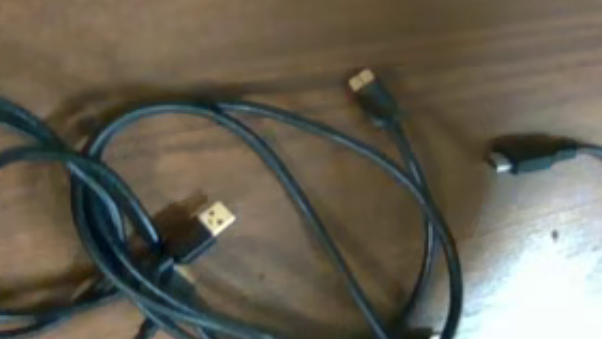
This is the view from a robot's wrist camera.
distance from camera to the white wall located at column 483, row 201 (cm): not found
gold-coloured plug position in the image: column 213, row 222
